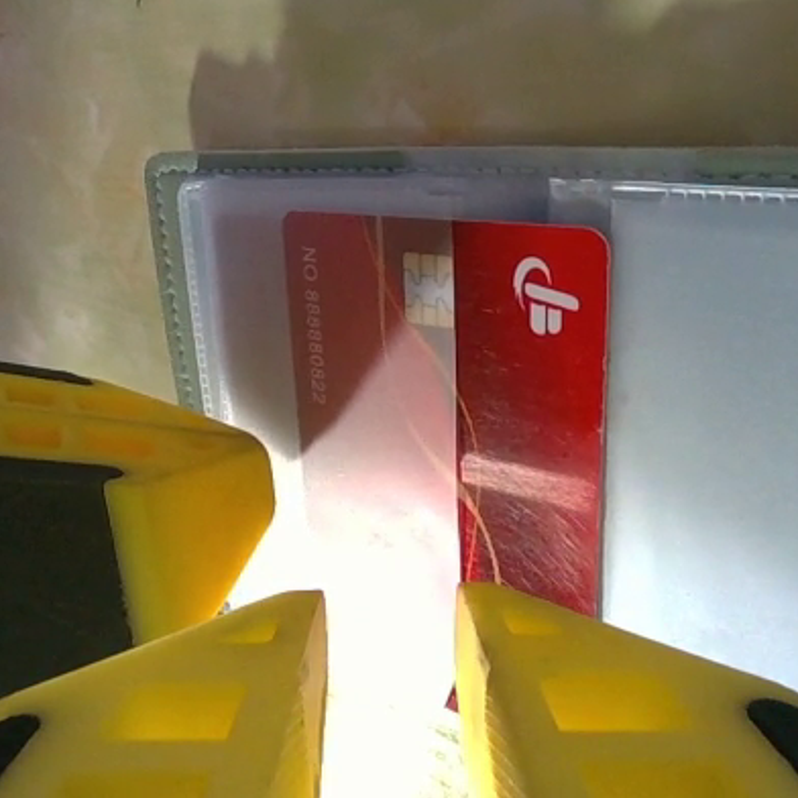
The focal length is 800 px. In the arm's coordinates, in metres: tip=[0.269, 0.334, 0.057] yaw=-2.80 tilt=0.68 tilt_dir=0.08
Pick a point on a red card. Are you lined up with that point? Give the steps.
Red card: at (534, 416)
Going straight down, the gripper lands at: (523, 511)
Error right in the image ≈ 0.001 m
Error up in the image ≈ 0.015 m
Image right, in the arm's axes = (cos(yaw), sin(yaw)) = (cos(-2.80), sin(-2.80)) = (-0.942, -0.335)
Image up, in the arm's axes = (-sin(yaw), cos(yaw)) = (0.335, -0.942)
Move = error right · image right + error up · image up = 0.001 · (-0.942, -0.335) + 0.015 · (0.335, -0.942) = (0.004, -0.014) m
Goal = tip + move = (0.269, 0.334) + (0.004, -0.014) = (0.273, 0.320) m
Distance to move = √(0.004² + (-0.014)²) = 0.015 m
Lined up (within 0.02 m)? 0.015 < 0.02, so yes
